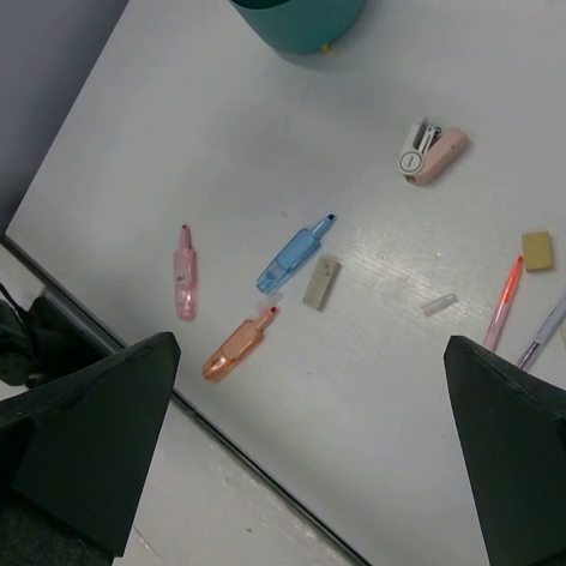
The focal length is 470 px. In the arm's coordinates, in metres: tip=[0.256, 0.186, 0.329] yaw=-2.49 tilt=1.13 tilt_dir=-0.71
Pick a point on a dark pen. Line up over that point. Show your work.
Dark pen: pixel (559, 309)
Going straight down, the gripper lands at: (456, 374)
Error right in the picture ≈ 0.090 m
Error up in the picture ≈ 0.053 m
Picture right, in the arm's axes = (cos(yaw), sin(yaw)) = (cos(-2.49), sin(-2.49)) = (-0.795, -0.606)
Picture up, in the arm's axes = (-sin(yaw), cos(yaw)) = (0.606, -0.795)
Move = error right · picture right + error up · picture up = 0.090 · (-0.795, -0.606) + 0.053 · (0.606, -0.795) = (-0.039, -0.097) m
New position = tip + move = (0.256, 0.186) + (-0.039, -0.097) = (0.217, 0.089) m
Distance to move = √((-0.039)² + (-0.097)²) = 0.105 m
Lined up before the move (within 0.02 m)? 0.105 ≥ 0.02, so no
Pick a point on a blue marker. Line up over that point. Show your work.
Blue marker: pixel (293, 253)
Going straight down, the gripper lands at: (456, 374)
Error right in the picture ≈ -0.162 m
Error up in the picture ≈ 0.127 m
Picture right, in the arm's axes = (cos(yaw), sin(yaw)) = (cos(-2.49), sin(-2.49)) = (-0.795, -0.606)
Picture up, in the arm's axes = (-sin(yaw), cos(yaw)) = (0.606, -0.795)
Move = error right · picture right + error up · picture up = -0.162 · (-0.795, -0.606) + 0.127 · (0.606, -0.795) = (0.206, -0.003) m
New position = tip + move = (0.256, 0.186) + (0.206, -0.003) = (0.462, 0.183) m
Distance to move = √(0.206² + (-0.003)²) = 0.206 m
Lined up before the move (within 0.02 m)? 0.206 ≥ 0.02, so no
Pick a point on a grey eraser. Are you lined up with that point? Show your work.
Grey eraser: pixel (321, 283)
Going straight down, the gripper lands at: (456, 374)
Error right in the picture ≈ -0.129 m
Error up in the picture ≈ 0.093 m
Picture right, in the arm's axes = (cos(yaw), sin(yaw)) = (cos(-2.49), sin(-2.49)) = (-0.795, -0.606)
Picture up, in the arm's axes = (-sin(yaw), cos(yaw)) = (0.606, -0.795)
Move = error right · picture right + error up · picture up = -0.129 · (-0.795, -0.606) + 0.093 · (0.606, -0.795) = (0.159, 0.004) m
New position = tip + move = (0.256, 0.186) + (0.159, 0.004) = (0.415, 0.190) m
Distance to move = √(0.159² + 0.004²) = 0.159 m
Lined up (within 0.02 m)? 0.159 ≥ 0.02, so no
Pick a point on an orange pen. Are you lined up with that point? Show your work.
Orange pen: pixel (503, 303)
Going straight down, the gripper lands at: (456, 374)
Error right in the picture ≈ 0.045 m
Error up in the picture ≈ 0.062 m
Picture right, in the arm's axes = (cos(yaw), sin(yaw)) = (cos(-2.49), sin(-2.49)) = (-0.795, -0.606)
Picture up, in the arm's axes = (-sin(yaw), cos(yaw)) = (0.606, -0.795)
Move = error right · picture right + error up · picture up = 0.045 · (-0.795, -0.606) + 0.062 · (0.606, -0.795) = (0.002, -0.077) m
New position = tip + move = (0.256, 0.186) + (0.002, -0.077) = (0.258, 0.109) m
Distance to move = √(0.002² + (-0.077)²) = 0.077 m
Lined up (within 0.02 m)? 0.077 ≥ 0.02, so no
